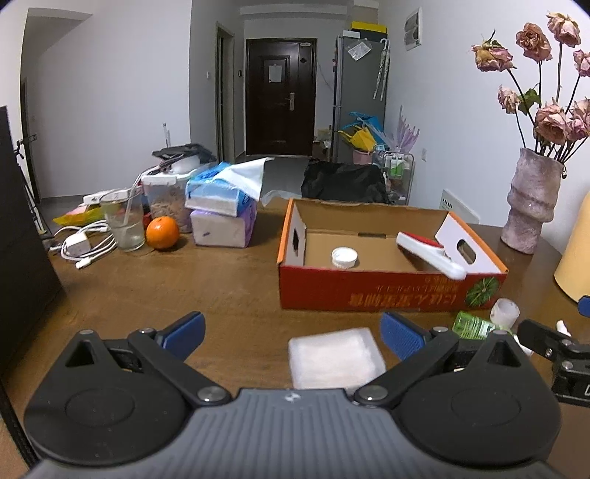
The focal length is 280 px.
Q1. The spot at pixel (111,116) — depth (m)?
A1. 2.23 meters

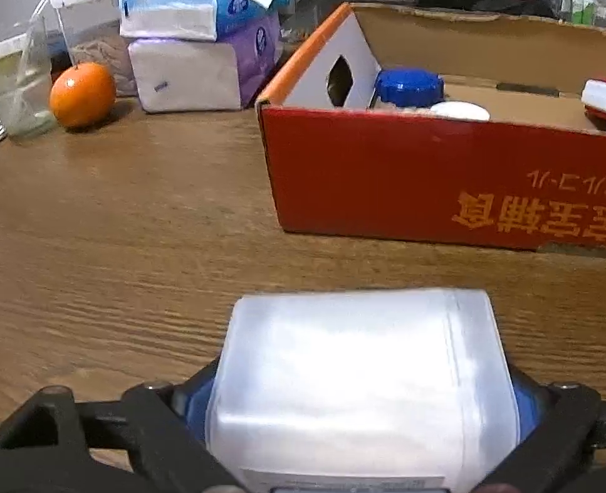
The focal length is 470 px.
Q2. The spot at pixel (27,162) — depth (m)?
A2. 0.35 meters

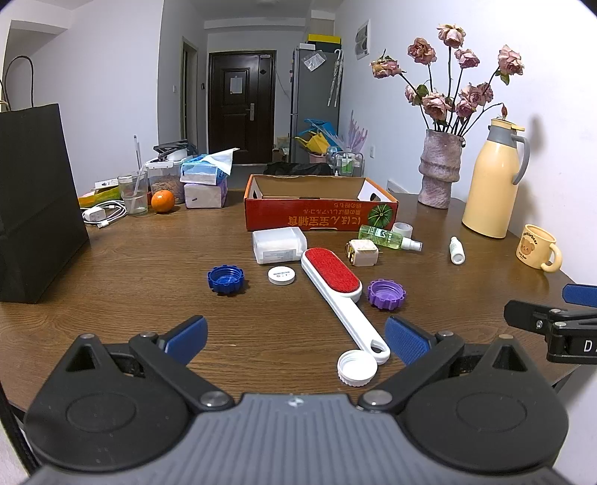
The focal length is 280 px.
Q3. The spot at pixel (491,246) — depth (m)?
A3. 0.57 meters

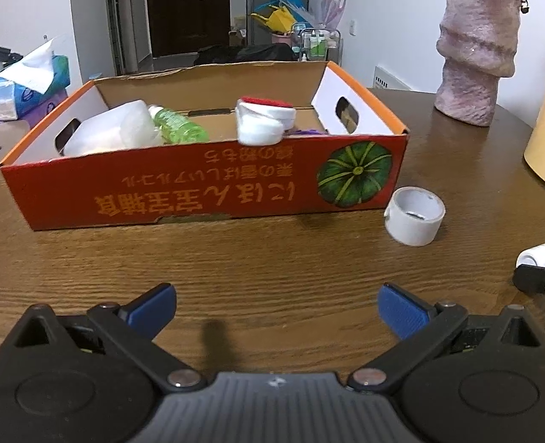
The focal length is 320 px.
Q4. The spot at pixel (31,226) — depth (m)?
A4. 0.22 meters

